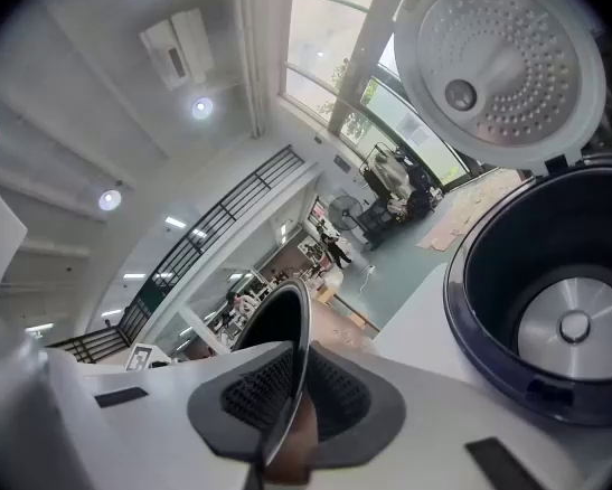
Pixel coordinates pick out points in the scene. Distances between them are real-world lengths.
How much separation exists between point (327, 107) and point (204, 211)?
14.181ft

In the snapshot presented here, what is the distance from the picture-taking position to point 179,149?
4.045 m

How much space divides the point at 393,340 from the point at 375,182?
145.22 inches

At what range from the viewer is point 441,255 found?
166.8 cm

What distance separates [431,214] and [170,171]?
6.853 m

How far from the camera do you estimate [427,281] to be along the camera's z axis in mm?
492

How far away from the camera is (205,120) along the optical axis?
155.72 inches

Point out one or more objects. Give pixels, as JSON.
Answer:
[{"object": "rice cooker", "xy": [549, 307]}]

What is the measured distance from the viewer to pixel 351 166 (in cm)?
396.3

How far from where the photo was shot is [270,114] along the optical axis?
4.515 metres

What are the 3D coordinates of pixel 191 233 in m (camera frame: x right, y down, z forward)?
(-3.461, -0.412, 4.603)

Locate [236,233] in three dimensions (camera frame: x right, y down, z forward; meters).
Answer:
(-1.904, -0.342, 4.487)

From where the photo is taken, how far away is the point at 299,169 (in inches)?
189.83

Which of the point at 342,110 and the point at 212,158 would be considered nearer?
the point at 342,110

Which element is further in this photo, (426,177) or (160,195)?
(160,195)

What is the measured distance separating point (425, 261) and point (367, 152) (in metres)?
2.985

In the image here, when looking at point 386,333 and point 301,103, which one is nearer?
point 386,333

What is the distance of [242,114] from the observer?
15.134 feet
